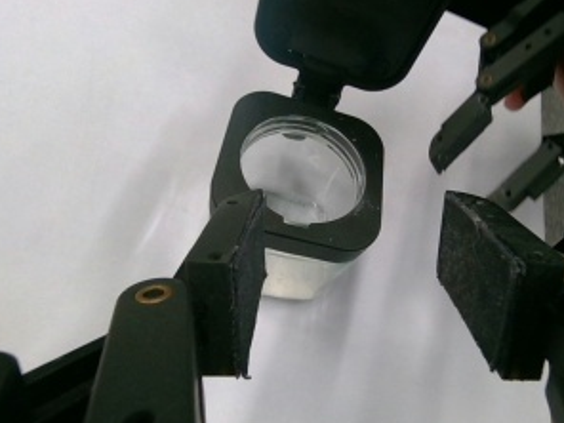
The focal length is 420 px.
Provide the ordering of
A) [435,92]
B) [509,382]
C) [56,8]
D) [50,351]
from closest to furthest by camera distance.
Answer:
[50,351] < [509,382] < [56,8] < [435,92]

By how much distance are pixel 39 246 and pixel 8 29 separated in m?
0.158

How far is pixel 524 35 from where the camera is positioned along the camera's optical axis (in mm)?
200

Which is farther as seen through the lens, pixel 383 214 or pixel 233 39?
pixel 233 39

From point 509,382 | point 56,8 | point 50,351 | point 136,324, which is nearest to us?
point 136,324

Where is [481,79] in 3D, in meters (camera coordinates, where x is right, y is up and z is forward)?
(0.101, 0.067, 0.203)

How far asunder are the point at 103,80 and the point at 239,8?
129 millimetres

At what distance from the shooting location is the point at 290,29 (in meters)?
0.178

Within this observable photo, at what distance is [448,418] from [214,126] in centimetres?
23.1

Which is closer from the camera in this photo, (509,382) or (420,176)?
(509,382)

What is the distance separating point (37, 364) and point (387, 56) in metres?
0.213

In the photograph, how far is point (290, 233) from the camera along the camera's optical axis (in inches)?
6.52

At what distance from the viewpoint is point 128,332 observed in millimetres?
64

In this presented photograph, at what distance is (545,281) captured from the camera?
0.216ft

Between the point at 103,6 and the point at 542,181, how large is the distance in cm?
31.0

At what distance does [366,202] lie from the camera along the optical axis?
0.584ft

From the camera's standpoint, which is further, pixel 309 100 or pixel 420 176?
pixel 420 176

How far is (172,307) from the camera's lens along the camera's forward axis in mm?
69

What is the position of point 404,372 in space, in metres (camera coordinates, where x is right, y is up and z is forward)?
(0.071, -0.093, 0.232)

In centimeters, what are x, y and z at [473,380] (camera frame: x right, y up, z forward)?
(11.6, -10.2, 23.9)

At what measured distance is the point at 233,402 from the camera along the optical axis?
207 millimetres

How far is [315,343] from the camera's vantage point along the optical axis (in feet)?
0.751

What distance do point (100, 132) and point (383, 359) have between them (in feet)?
0.717
